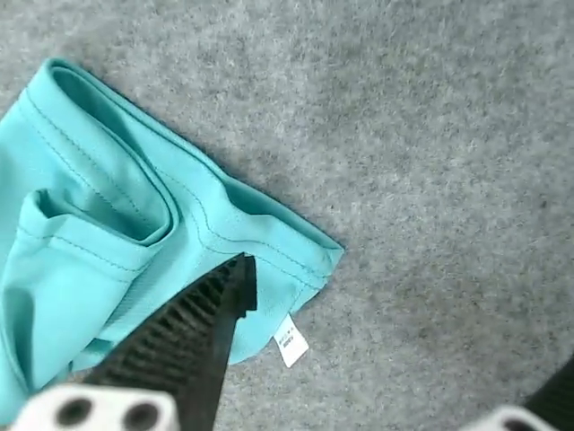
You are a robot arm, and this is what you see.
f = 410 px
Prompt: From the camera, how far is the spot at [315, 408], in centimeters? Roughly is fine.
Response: 21cm

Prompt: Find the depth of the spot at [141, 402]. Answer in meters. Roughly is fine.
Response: 0.07m

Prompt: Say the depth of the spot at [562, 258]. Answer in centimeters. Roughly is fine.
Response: 17cm

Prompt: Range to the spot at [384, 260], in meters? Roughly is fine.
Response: 0.17m

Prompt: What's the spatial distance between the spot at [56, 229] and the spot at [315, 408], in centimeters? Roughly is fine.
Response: 15cm

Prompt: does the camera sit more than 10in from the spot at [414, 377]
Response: nope

